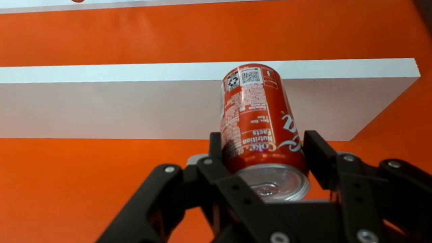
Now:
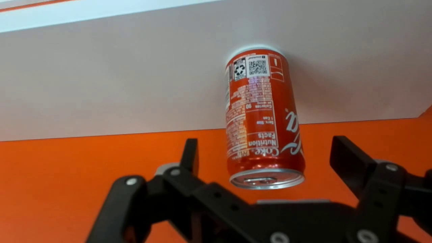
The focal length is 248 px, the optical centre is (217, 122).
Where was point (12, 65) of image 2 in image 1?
[71, 96]
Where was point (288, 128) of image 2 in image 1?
moved
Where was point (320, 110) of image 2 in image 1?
hidden
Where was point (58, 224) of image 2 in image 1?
[85, 205]
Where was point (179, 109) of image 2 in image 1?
[181, 127]
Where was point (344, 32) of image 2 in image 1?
[291, 97]
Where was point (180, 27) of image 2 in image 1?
[192, 88]
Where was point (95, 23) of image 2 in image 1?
[139, 82]
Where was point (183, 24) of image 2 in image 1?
[194, 87]
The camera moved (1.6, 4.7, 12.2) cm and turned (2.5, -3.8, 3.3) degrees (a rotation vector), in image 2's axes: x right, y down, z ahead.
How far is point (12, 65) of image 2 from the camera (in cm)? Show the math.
Match in image 1: (71, 96)
Lens distortion: small
Corrected for the turn = (71, 96) rotated by (-2.5, 3.8, -3.3) degrees = (92, 115)
Parallax in x = 92 − 12 = 80 px
Pixels from centre = 92 − 217 = -125 px
Depth = (focal length × move right − pixels from centre × move ahead) / parallax = (248 × 1.6 − (-125) × 12.2) / 80 = (396.8 − (-1525)) / 80 = 1921.8 / 80 = 24.0 cm
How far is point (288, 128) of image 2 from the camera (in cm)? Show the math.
Match in image 1: it moved, so can't triangulate
Depth by eye ≈ 18.2 cm
